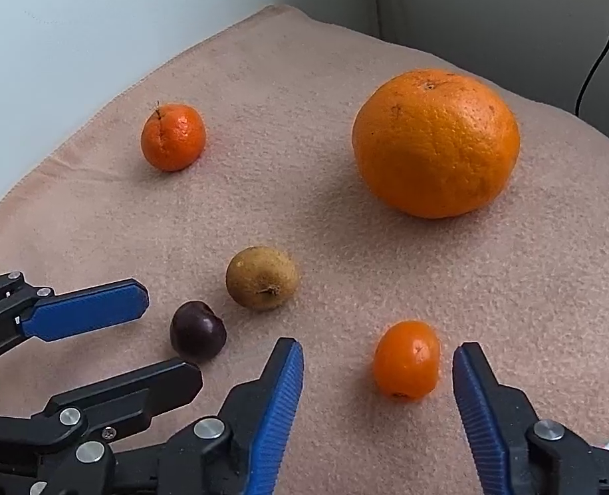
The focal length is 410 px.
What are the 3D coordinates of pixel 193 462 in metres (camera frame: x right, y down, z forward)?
(-0.023, 0.041, 0.069)

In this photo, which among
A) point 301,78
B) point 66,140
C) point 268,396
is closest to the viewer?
point 268,396

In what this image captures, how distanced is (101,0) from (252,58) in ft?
0.432

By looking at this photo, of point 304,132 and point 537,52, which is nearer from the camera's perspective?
point 304,132

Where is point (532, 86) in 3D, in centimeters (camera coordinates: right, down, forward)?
(20.9, -15.4, 32.2)

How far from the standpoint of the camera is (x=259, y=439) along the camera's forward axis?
0.258 feet

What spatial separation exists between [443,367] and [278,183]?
0.400 ft

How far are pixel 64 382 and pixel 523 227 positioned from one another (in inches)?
9.13

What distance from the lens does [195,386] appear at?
5.18 inches

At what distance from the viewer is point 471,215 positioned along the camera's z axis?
6.72 inches

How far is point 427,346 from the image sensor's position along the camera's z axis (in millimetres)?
128

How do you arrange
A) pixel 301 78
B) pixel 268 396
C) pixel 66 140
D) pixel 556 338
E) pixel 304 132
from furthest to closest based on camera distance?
1. pixel 66 140
2. pixel 301 78
3. pixel 304 132
4. pixel 556 338
5. pixel 268 396

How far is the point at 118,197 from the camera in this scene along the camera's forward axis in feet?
0.784

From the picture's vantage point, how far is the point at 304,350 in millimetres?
158

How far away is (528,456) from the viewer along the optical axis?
65 millimetres

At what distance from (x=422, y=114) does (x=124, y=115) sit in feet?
0.793

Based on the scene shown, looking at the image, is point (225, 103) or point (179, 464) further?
point (225, 103)

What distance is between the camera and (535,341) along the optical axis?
0.438 ft

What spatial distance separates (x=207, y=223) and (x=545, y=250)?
16.2 centimetres

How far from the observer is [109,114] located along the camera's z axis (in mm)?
289

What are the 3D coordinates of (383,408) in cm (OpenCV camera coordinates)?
(2.7, 5.8, 13.7)

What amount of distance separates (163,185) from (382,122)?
14.1 centimetres

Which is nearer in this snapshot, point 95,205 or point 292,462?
point 292,462
